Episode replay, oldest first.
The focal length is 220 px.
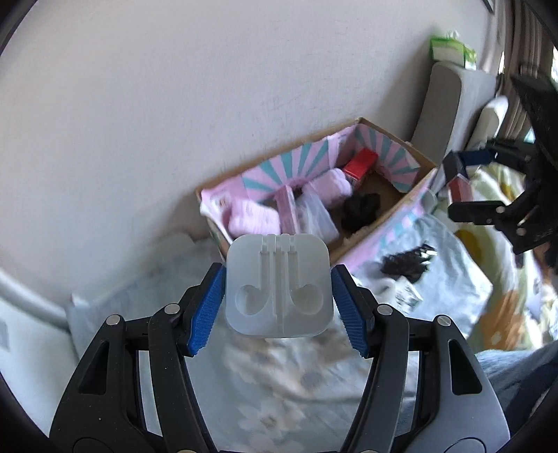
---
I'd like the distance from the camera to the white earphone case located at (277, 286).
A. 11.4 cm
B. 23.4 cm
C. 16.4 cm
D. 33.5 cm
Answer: A
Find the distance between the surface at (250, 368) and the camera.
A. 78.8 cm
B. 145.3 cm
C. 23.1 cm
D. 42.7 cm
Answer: C
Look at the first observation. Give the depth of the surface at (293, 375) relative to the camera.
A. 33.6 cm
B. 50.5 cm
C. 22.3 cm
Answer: C
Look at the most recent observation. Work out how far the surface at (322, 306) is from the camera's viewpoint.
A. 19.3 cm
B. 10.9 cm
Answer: B
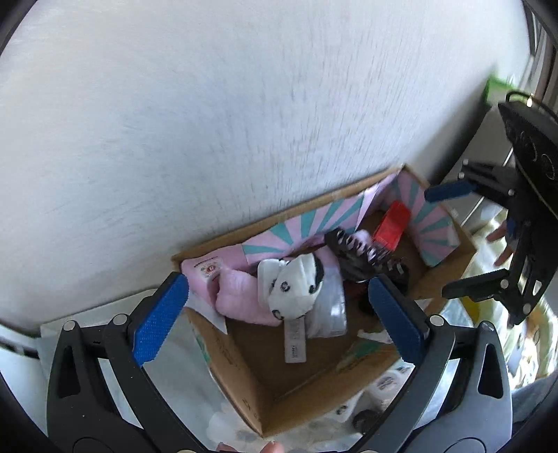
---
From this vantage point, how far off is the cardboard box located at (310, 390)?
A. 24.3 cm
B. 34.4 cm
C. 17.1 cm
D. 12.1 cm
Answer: C
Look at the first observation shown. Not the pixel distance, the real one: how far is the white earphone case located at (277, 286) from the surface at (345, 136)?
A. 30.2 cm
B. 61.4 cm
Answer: A
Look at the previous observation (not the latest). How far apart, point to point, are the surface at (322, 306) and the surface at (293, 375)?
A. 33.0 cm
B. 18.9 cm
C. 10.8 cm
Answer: B
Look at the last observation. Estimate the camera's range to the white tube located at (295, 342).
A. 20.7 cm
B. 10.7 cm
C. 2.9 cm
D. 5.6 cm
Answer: A
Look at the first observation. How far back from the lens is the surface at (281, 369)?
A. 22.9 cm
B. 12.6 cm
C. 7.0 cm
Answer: A
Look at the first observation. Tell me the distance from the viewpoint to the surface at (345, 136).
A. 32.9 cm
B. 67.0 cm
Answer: A
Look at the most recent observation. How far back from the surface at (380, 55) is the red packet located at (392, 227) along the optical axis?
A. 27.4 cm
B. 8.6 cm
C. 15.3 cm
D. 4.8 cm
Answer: C
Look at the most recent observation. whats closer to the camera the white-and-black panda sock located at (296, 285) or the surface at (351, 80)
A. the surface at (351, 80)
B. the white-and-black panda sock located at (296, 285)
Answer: A
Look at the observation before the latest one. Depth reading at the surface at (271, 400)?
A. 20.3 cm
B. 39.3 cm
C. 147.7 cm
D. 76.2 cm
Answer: A
